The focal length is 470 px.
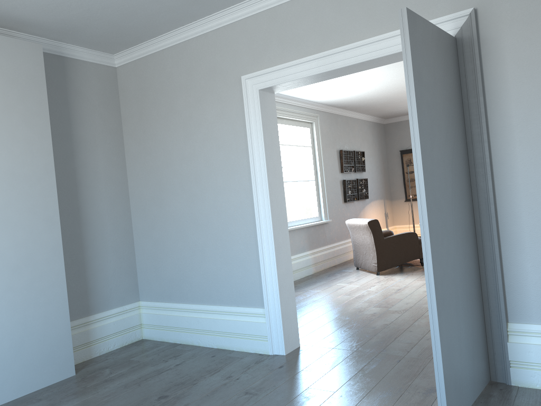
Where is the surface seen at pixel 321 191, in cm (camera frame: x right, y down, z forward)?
(85, -14, 782)

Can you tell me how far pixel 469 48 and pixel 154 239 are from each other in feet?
10.1

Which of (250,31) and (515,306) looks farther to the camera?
(250,31)

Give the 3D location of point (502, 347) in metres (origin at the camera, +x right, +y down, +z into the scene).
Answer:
(1.36, 0.86, 2.75)

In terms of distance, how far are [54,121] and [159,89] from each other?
935 mm

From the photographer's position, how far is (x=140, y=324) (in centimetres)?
452

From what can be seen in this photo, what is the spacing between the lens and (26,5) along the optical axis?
3280 mm

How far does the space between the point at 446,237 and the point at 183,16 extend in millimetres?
2665

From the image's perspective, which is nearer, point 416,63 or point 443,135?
point 416,63

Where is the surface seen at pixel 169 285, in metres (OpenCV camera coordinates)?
(-0.94, 0.79, 4.34)

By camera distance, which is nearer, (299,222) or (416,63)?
(416,63)

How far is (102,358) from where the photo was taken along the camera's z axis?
4.03 metres

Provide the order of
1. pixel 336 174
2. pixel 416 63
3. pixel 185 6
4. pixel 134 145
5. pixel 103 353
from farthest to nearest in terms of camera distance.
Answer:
1. pixel 336 174
2. pixel 134 145
3. pixel 103 353
4. pixel 185 6
5. pixel 416 63

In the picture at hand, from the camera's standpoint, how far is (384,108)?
9.02m

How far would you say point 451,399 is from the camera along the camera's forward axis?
231 cm

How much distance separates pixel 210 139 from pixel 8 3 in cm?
171

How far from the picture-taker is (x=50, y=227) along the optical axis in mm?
3604

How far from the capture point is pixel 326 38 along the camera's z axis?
3.30 m

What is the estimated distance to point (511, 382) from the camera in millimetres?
2715

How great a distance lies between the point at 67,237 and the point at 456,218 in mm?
3120

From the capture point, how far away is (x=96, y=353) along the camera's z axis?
162 inches

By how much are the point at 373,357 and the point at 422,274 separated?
10.7 feet

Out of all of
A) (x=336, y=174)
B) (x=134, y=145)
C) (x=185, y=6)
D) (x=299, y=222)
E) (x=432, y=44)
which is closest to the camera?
(x=432, y=44)
